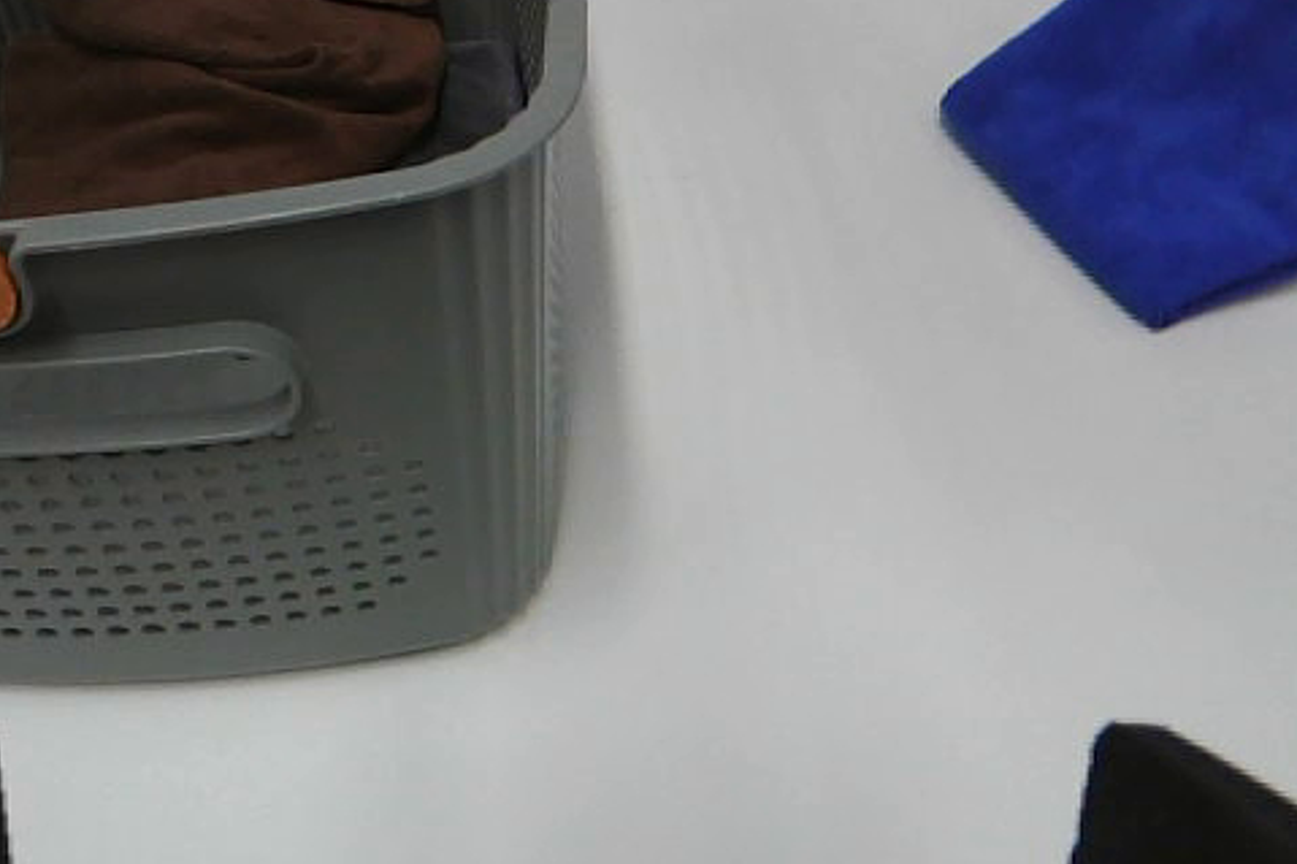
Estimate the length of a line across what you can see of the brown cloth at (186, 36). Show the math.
Real size ≈ 19.8 cm
Edges: (6, 55), (440, 11)
Size in pixels = √((440 - 6)² + (55 - 11)²) = 436 px
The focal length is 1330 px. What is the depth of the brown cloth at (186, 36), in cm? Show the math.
Depth = focal length · real size / size in pixels = 1330 · 19.8 / 436 = 60.4 cm
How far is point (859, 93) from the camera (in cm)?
61.1
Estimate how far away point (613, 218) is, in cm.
56.1
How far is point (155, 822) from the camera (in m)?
0.39
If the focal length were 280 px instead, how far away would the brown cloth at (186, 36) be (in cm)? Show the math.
Depth = focal length · real size / size in pixels = 280 · 19.8 / 436 = 12.7 cm
